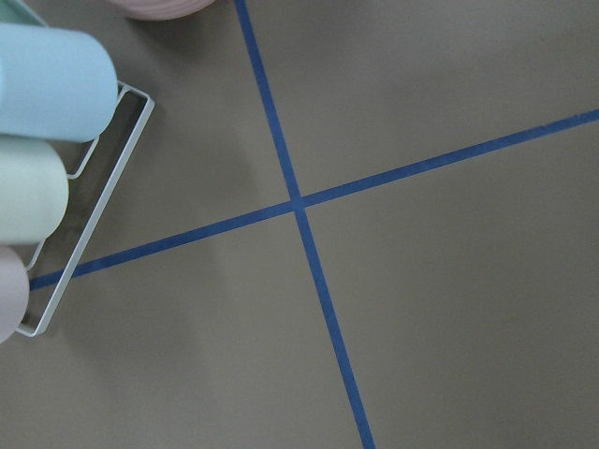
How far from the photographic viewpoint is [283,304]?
38.6 cm

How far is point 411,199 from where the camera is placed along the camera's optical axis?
393 millimetres

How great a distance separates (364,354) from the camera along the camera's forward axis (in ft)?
1.26

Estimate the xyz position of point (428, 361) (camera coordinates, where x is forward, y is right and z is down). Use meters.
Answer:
(0.383, 0.113, 0.119)

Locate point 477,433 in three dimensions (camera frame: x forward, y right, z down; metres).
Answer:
(0.379, 0.155, 0.181)

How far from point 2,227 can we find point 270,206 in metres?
0.20

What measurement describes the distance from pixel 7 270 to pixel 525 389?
1.375ft

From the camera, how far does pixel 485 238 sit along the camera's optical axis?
0.39 meters

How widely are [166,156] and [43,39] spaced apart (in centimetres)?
14.0

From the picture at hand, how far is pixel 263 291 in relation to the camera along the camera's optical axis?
38.7 cm

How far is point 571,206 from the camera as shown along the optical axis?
0.39 meters

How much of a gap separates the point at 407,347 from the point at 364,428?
80mm

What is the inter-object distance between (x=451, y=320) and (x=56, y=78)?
35.5cm

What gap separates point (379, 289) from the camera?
1.271ft

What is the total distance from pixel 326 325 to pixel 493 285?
0.15 metres

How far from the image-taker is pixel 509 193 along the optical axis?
393 millimetres

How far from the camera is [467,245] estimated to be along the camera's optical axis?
39.0 cm

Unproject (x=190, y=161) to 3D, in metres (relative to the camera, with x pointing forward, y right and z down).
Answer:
(0.394, -0.099, -0.060)
